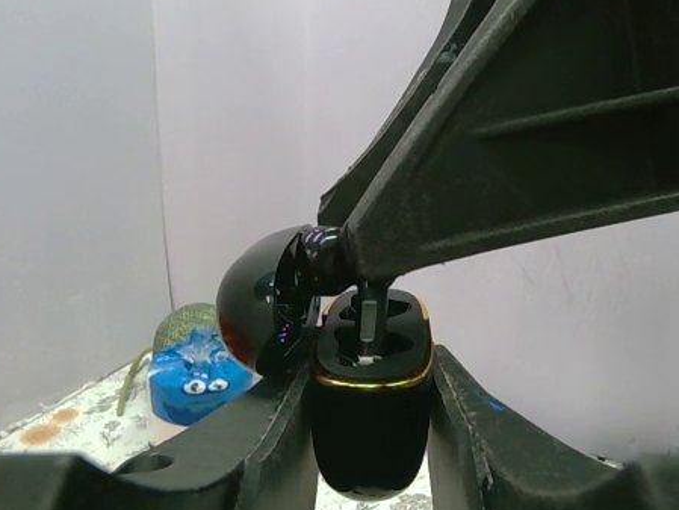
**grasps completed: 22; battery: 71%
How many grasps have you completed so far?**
I have completed 22 grasps.

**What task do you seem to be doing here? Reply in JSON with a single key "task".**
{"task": "gripping or handling a glossy black object with gold trim"}

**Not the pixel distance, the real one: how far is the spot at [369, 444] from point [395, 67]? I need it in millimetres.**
Straight line: 641 mm.

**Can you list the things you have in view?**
I can see a glossy black object with gold trim, a rounded shiny black piece, black gripper parts, a blue item with cartoon eyes, a round green netted-looking item, a patterned surface and pale walls.

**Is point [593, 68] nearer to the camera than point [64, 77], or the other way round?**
The closer one is point [593, 68].

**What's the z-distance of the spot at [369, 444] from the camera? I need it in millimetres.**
Roughly 109 mm.

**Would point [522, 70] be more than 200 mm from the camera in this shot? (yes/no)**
No.

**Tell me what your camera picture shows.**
It shows a close-up of black gripper parts around a glossy black object with gold edging, with a patterned surface and pale walls behind.

